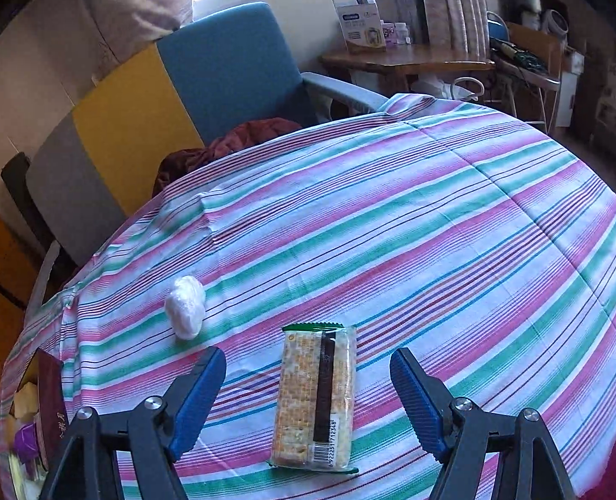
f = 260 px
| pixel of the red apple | Not in frame. |
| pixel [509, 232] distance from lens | 20cm. |
